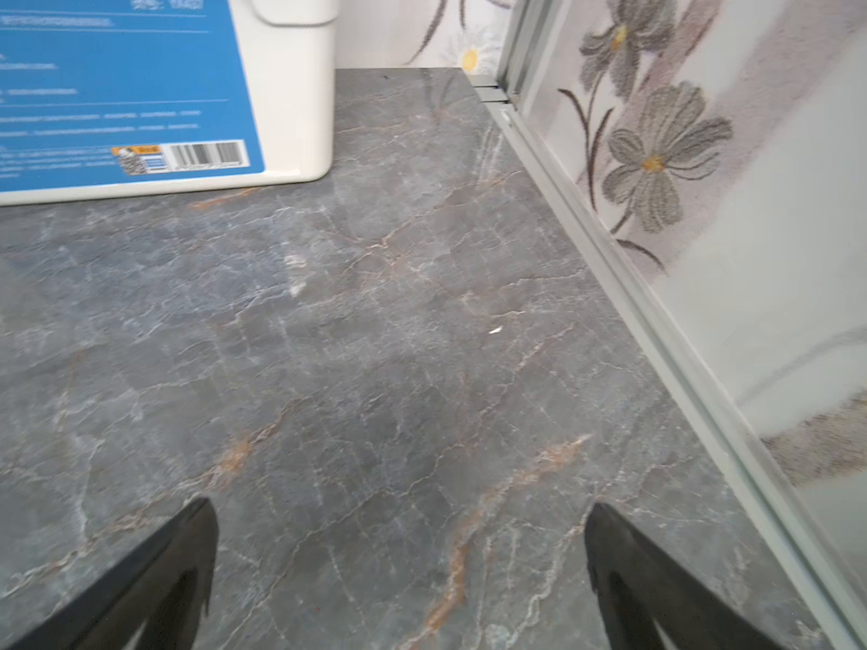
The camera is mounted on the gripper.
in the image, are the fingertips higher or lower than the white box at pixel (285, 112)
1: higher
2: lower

2

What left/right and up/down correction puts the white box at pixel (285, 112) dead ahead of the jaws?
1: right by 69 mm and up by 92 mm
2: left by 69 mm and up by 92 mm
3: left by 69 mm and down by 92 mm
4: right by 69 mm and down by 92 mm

2

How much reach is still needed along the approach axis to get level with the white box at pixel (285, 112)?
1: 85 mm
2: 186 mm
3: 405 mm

2

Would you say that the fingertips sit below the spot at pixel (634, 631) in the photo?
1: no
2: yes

1

